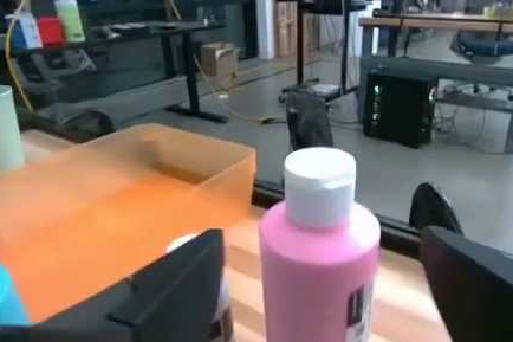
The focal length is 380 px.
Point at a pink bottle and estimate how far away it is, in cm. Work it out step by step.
Position in the image: (318, 230)
Opposite edges: (263, 268), (376, 268)
Span in the image = 376 - 263 = 113 px
Actual span ~ 4.4 cm
Depth = focal length * actual span / span in the image = 380 * 4.4 / 113 = 14.8 cm
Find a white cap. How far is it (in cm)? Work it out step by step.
Position in the image: (318, 167)
Opposite edges: (285, 187), (354, 187)
Span in the image = 354 - 285 = 69 px
Actual span ~ 2.5 cm
Depth = focal length * actual span / span in the image = 380 * 2.5 / 69 = 13.8 cm
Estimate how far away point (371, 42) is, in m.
3.089
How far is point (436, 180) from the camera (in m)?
2.321
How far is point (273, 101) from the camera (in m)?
3.802
